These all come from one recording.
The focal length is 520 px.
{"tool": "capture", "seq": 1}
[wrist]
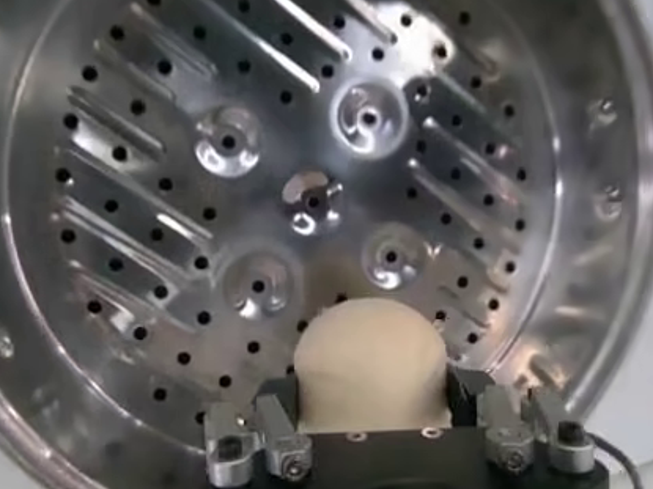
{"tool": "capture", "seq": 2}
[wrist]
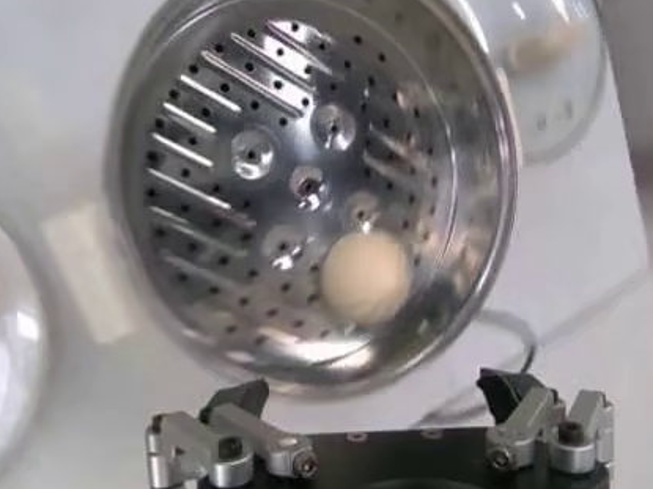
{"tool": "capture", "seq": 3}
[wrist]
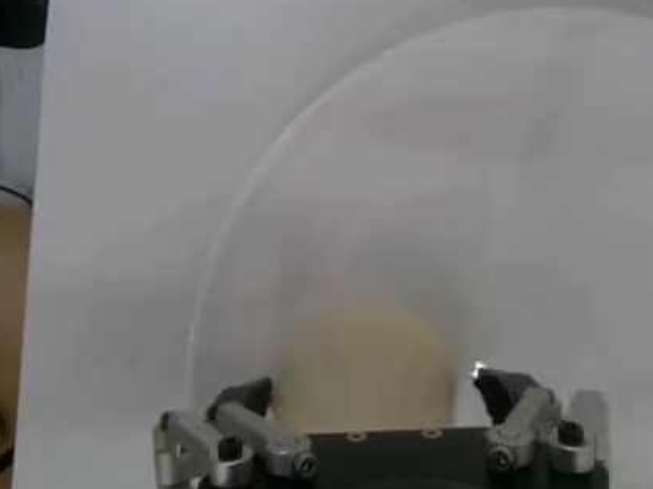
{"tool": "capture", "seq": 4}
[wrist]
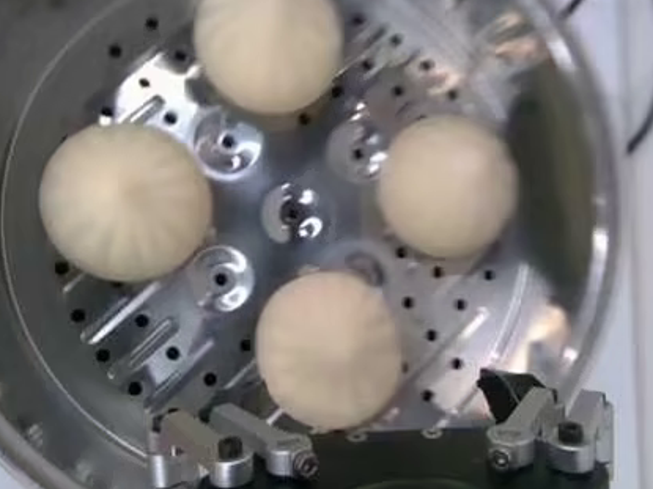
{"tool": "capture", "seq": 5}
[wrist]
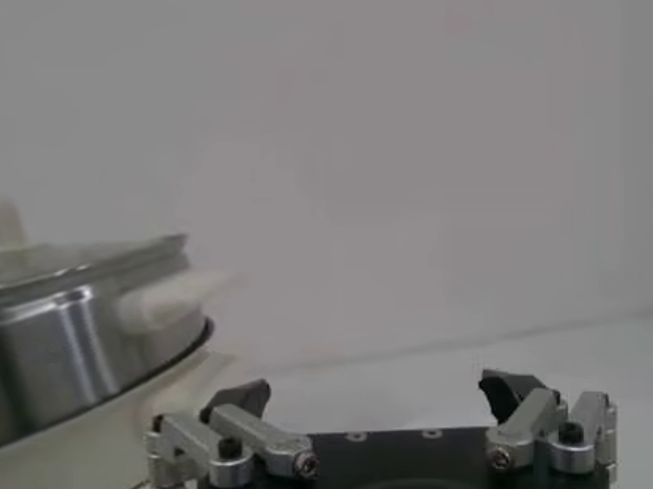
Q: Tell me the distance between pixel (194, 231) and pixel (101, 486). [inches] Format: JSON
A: {"value_in": 17.1}
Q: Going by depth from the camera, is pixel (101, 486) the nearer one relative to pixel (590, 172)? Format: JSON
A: {"value": true}
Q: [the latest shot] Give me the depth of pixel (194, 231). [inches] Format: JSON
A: {"value_in": 27.4}
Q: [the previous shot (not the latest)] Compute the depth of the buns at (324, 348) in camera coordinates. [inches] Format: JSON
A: {"value_in": 8.9}
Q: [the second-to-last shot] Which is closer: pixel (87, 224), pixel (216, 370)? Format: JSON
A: {"value": "pixel (87, 224)"}
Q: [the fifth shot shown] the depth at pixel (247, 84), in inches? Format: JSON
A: {"value_in": 25.3}
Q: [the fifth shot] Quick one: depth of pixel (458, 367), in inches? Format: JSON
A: {"value_in": 23.1}
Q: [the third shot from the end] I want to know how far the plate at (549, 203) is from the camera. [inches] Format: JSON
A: {"value_in": 8.8}
